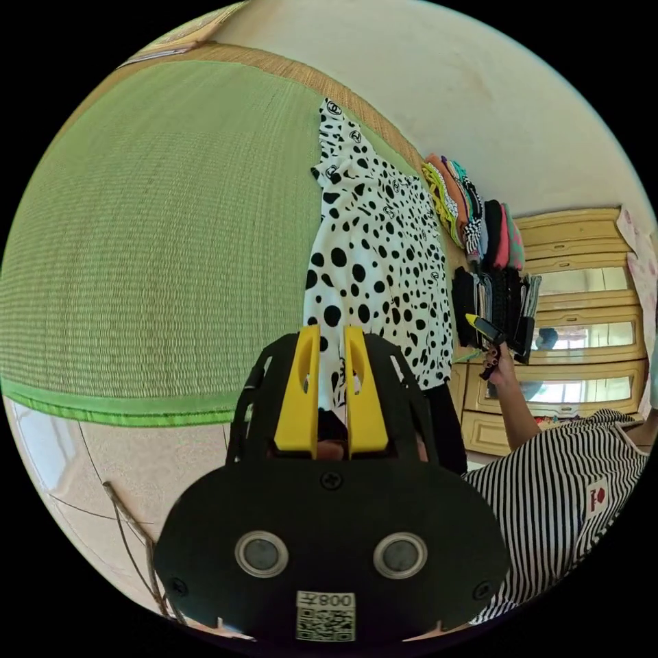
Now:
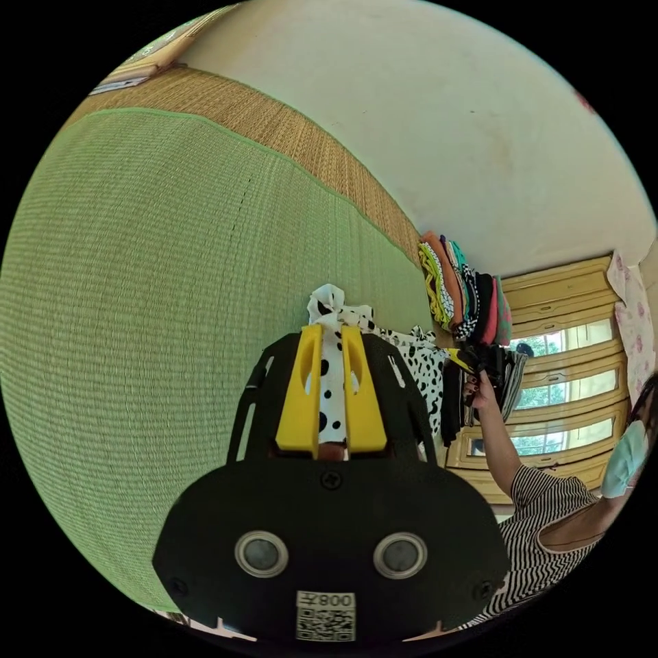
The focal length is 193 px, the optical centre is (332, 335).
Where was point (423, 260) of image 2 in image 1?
[426, 174]
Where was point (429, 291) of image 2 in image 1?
[433, 197]
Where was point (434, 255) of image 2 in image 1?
[437, 171]
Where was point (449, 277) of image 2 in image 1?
[452, 187]
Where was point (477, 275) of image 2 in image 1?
[485, 201]
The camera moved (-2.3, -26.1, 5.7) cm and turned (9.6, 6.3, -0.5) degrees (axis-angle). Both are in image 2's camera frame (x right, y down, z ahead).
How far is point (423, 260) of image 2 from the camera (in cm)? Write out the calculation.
In image 1: (426, 174)
Lens distortion: too large to triangulate
Estimated depth ≈ 64.3 cm
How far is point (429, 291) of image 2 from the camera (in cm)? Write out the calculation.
In image 1: (433, 197)
Lens distortion: too large to triangulate
Estimated depth ≈ 62.5 cm
